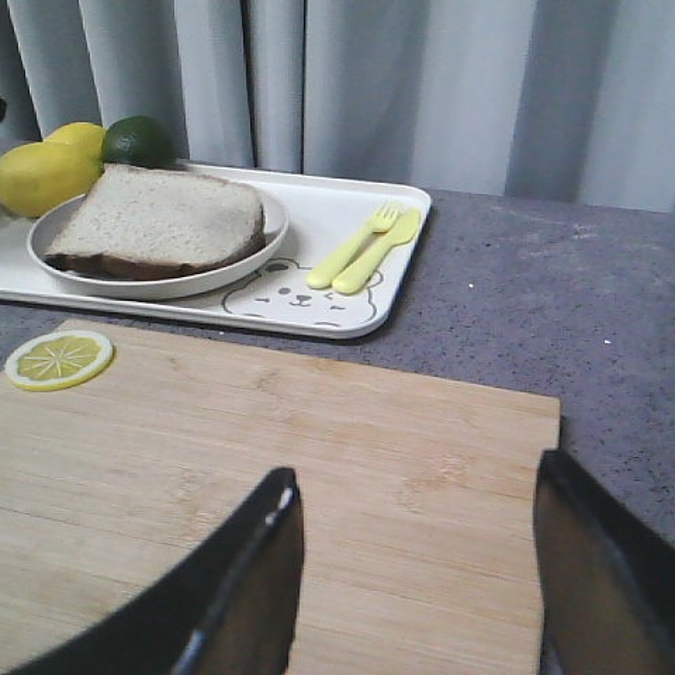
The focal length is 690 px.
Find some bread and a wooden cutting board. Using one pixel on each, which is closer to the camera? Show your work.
Bread: pixel (148, 224), depth ~ 51.2 cm
Wooden cutting board: pixel (100, 478), depth ~ 34.6 cm
Comparison: 34.6 < 51.2
Closer to the camera: wooden cutting board
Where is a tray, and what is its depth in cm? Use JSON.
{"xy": [272, 298], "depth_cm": 51.7}
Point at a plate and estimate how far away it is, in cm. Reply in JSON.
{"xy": [163, 288], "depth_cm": 48.7}
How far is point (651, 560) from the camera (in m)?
0.079
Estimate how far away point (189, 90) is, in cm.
74.5
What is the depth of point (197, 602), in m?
0.074
